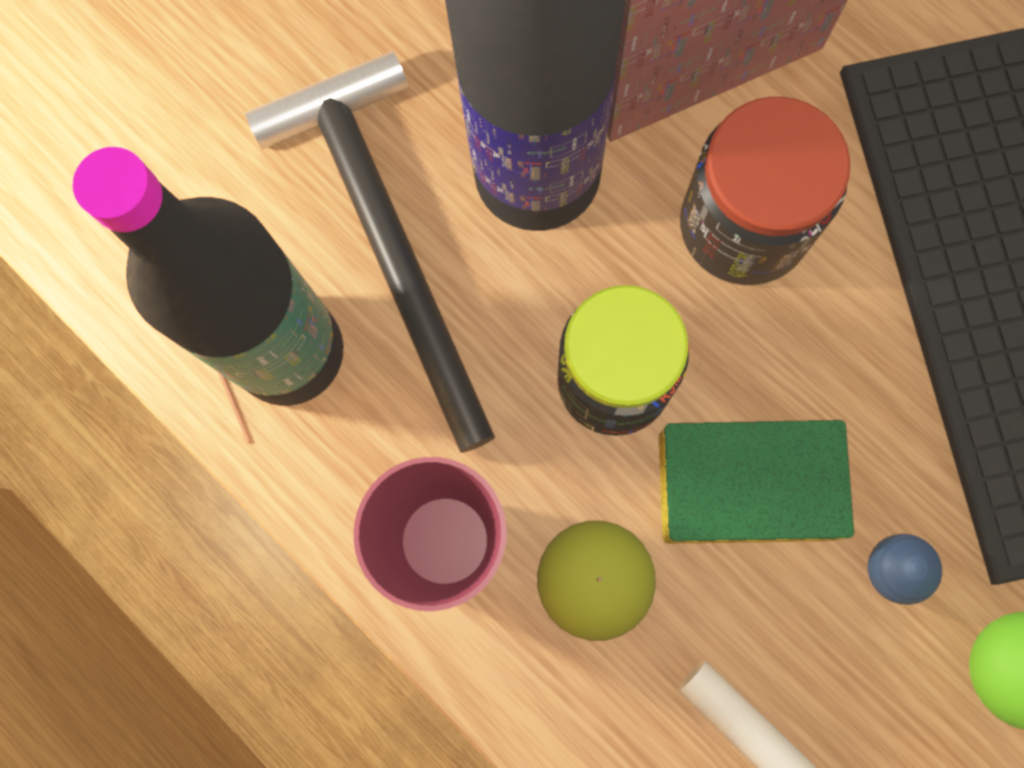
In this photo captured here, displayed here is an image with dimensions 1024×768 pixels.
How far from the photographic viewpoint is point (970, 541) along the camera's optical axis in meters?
0.682

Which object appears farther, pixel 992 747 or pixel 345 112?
pixel 345 112

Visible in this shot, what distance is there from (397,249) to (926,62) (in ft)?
1.250

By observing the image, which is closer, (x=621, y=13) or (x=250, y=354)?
(x=621, y=13)

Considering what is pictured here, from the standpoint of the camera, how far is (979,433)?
26.71 inches

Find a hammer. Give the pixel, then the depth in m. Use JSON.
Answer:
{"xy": [381, 224], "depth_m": 0.708}

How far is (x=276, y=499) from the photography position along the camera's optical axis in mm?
700

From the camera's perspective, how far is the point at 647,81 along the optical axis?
0.670 meters

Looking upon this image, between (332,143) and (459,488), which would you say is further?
(332,143)

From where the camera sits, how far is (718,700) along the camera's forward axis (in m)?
0.644

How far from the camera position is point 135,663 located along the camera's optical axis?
127.8 centimetres

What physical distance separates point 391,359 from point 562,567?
0.188 meters

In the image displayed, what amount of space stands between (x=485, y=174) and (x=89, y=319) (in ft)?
0.953

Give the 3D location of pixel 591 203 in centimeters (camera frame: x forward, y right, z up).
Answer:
(73.3, 5.4, 12.4)

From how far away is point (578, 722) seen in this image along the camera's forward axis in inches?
26.30

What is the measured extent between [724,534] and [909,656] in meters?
0.146

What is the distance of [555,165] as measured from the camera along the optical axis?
621 millimetres

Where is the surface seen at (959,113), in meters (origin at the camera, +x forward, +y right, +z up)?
(0.723, 0.302, 0.183)
